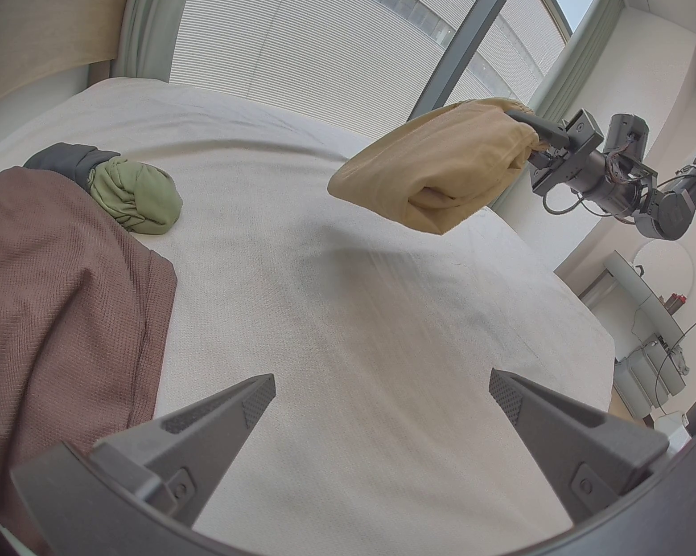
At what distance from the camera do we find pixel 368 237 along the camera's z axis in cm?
37.1

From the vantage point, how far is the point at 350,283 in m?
0.286

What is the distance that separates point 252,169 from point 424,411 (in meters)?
0.441

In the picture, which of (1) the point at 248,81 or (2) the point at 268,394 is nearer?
(2) the point at 268,394

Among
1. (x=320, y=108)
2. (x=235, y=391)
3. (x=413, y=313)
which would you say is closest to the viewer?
(x=235, y=391)

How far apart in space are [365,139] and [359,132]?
0.811 feet

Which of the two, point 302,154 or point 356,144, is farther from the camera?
point 356,144

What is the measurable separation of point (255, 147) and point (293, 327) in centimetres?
41.8

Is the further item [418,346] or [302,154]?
[302,154]

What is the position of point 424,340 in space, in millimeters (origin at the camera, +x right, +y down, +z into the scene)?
(91, 76, 265)

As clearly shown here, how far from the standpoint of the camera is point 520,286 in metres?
0.491

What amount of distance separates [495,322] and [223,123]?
0.754 m

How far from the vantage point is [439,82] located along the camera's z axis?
999 mm

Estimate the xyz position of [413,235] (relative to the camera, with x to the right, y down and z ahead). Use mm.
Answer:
(128, -83, 439)

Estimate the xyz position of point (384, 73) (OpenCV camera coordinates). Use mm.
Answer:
(166, -1113, 969)

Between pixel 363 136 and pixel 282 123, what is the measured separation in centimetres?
54.2

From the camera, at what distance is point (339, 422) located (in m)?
0.171

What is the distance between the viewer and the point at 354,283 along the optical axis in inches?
11.35

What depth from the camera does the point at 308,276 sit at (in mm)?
267

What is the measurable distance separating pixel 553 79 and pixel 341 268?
207.0 cm

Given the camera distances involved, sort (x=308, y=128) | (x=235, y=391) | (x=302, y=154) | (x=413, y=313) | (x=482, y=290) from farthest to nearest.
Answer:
(x=308, y=128)
(x=302, y=154)
(x=482, y=290)
(x=413, y=313)
(x=235, y=391)

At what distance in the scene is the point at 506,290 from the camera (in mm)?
442

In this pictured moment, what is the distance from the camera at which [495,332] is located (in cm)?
32.6
